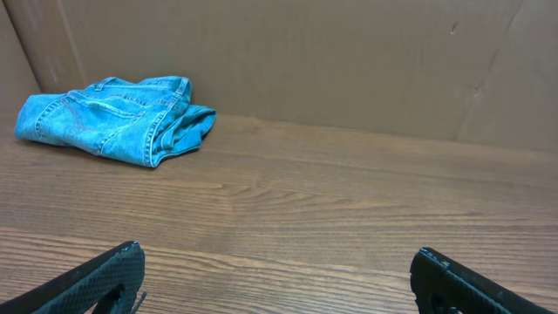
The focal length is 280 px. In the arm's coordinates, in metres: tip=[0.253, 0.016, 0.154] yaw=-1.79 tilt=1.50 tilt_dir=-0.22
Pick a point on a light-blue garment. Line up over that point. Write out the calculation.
Light-blue garment: pixel (132, 122)
Where the gripper would land: below the picture
Error right in the picture: about -0.220 m
Error up in the picture: about 0.344 m
Picture right, in the arm's axes = (cos(yaw), sin(yaw)) = (cos(-1.79), sin(-1.79)) = (-0.217, -0.976)
Picture up, in the arm's axes = (-sin(yaw), cos(yaw)) = (0.976, -0.217)
Move = error right * picture right + error up * picture up = -0.220 * (-0.217, -0.976) + 0.344 * (0.976, -0.217) = (0.383, 0.140) m
New position = tip + move = (0.253, 0.016) + (0.383, 0.140) = (0.636, 0.156) m
Distance to move = sqrt(0.383^2 + 0.140^2) = 0.408 m
Lined up already (within 0.02 m)? 0.408 >= 0.02, so no
